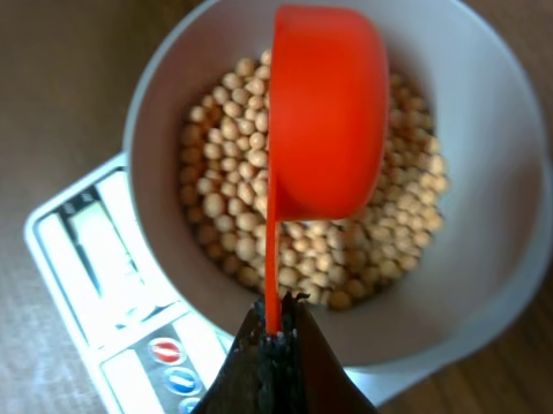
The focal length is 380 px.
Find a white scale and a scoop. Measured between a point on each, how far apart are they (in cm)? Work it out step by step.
White scale: at (151, 348), depth ≈ 16.5 cm
Scoop: at (329, 96), depth ≈ 8.9 cm
Gap in the image plane ≈ 11.1 cm
Depth gap = 16.5 - 8.9 = 7.6 cm
Straight-line distance = sqrt(gap in the image plane^2 + depth gap^2) = sqrt(11.1^2 + 7.6^2) = 13.5 cm
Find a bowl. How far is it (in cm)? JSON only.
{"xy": [436, 316], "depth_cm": 11.2}
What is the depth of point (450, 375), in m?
0.174
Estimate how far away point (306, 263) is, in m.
0.133
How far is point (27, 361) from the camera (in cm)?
18.3
